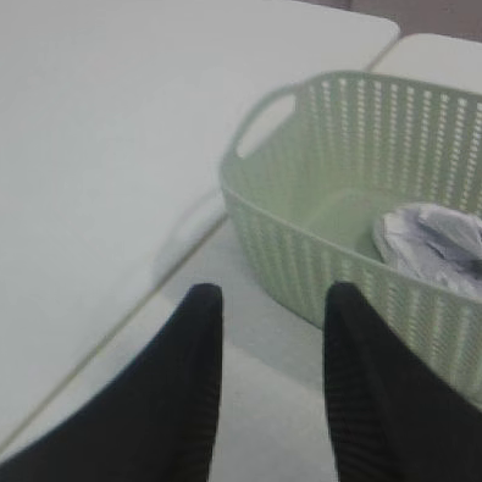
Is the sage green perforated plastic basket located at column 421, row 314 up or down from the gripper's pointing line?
down

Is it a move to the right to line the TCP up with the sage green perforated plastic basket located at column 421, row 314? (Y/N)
Y

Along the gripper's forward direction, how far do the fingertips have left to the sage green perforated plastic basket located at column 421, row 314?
~132 mm

